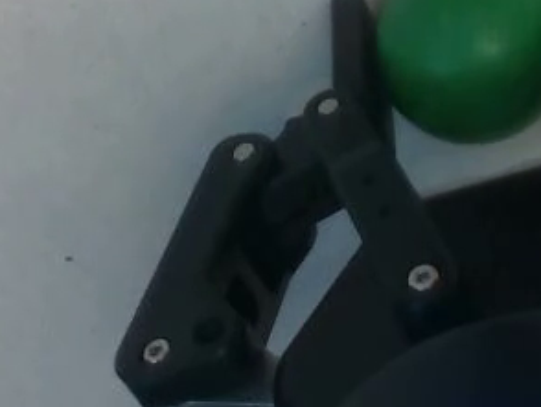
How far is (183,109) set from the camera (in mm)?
278

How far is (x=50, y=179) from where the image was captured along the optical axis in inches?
11.53

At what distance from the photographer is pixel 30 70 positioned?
27.1cm

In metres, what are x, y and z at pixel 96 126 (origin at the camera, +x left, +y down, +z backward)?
(0.043, -0.019, -0.282)

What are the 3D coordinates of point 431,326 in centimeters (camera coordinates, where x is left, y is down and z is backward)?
(-2.0, 1.5, -13.9)

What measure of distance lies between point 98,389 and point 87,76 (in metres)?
0.11

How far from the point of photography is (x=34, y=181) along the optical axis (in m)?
0.29

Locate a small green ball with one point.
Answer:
[473, 39]

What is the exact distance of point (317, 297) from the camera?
336 mm

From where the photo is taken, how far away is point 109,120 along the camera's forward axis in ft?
0.92

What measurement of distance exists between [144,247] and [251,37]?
0.07m

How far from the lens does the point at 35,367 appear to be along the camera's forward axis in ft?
1.11

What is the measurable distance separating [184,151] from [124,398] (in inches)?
3.85

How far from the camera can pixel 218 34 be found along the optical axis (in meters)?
0.26

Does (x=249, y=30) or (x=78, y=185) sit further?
(x=78, y=185)
